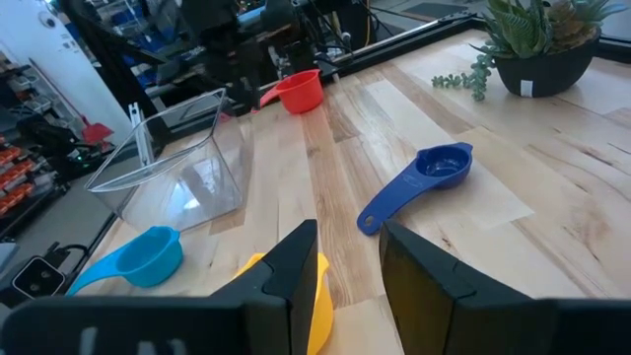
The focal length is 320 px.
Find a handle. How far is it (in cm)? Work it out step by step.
Pixel: (410, 183)
Edge pixels: (359, 229), (422, 175)
Size in pixels = √((422 - 359)² + (229 - 175)²) = 83 px
Real size ≈ 7.9 cm
Depth = focal length · real size / size in pixels = 320 · 7.9 / 83 = 30.5 cm
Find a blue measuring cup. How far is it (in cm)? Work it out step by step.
Pixel: (439, 168)
Edge pixels: (360, 213), (472, 148)
Size in pixels = √((472 - 360)² + (213 - 148)²) = 129 px
Real size ≈ 12.6 cm
Depth = focal length · real size / size in pixels = 320 · 12.6 / 129 = 31.3 cm
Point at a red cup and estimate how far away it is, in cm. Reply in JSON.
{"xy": [299, 92], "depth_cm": 57.6}
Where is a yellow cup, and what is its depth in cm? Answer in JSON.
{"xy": [322, 307], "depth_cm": 21.0}
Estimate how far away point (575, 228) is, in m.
0.23
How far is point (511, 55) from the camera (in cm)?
35.9
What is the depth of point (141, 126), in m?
0.64
